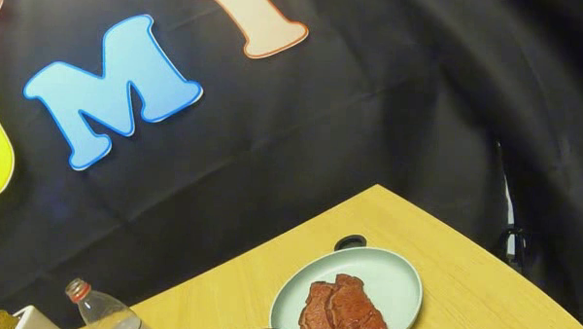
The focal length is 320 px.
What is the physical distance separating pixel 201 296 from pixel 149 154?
352mm

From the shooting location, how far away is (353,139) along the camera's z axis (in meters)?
0.701

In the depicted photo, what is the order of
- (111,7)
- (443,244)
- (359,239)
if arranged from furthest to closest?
1. (111,7)
2. (359,239)
3. (443,244)

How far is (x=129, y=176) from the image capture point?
0.608 meters

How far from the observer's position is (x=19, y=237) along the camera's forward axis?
529 millimetres

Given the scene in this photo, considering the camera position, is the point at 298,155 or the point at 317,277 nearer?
the point at 317,277

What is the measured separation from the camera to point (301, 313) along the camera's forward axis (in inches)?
14.11

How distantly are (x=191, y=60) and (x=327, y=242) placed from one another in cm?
50.1

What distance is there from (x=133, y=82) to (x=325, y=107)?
416 millimetres

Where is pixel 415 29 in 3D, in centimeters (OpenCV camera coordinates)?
(32.7, -39.9, 67.6)

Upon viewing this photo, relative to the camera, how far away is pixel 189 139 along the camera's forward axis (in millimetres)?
635

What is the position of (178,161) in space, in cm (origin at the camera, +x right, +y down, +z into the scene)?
(-23.6, -1.3, 63.3)

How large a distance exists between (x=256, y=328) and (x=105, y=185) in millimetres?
473

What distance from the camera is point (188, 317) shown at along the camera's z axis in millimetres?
457

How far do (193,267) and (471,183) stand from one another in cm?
73.6

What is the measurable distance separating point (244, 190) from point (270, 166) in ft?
0.266

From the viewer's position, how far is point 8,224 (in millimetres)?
517

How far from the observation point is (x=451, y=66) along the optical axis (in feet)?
2.118

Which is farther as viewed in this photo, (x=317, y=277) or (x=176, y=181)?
(x=176, y=181)

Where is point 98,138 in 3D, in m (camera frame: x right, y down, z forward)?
(-0.408, -0.084, 0.587)

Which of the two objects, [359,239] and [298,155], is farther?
[298,155]

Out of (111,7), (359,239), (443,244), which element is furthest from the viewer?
(111,7)

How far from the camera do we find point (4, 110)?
1.659 ft
